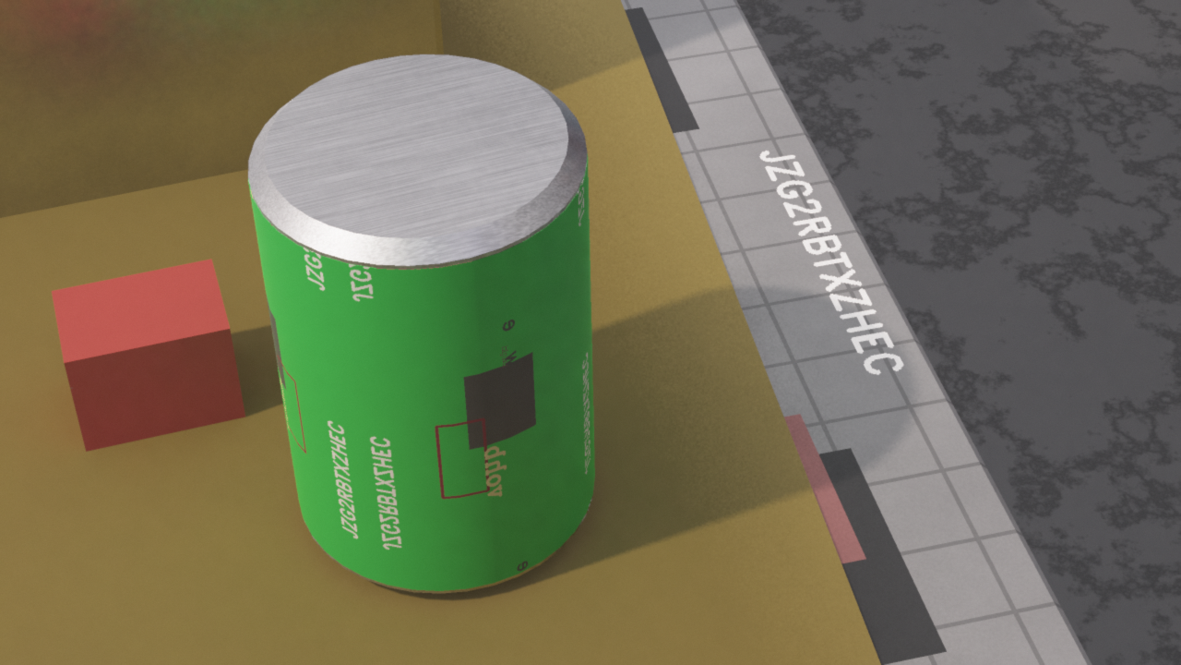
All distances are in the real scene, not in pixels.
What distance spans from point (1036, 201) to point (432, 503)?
118.7 cm

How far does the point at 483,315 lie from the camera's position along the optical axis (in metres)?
0.449

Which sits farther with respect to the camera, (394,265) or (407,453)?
(407,453)

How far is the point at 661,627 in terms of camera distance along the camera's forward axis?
19.71 inches

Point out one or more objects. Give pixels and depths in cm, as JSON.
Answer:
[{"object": "can", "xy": [431, 317], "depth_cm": 44.6}]

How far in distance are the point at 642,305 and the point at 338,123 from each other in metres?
0.144

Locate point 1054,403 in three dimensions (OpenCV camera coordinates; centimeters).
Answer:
(31.5, 4.8, 144.0)

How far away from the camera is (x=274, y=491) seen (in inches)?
21.09

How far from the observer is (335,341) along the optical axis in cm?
45.6

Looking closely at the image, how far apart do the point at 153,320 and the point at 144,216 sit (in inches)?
3.49

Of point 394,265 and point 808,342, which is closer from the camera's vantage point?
point 394,265

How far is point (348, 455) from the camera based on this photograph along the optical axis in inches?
18.89

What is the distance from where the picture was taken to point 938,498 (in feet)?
1.743

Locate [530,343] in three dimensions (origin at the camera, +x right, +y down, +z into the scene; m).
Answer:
(-0.013, 0.002, 0.462)

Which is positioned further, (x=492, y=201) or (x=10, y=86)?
(x=10, y=86)

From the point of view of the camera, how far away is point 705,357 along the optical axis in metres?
0.570

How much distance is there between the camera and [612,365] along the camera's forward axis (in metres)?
0.568

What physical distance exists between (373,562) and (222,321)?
79mm
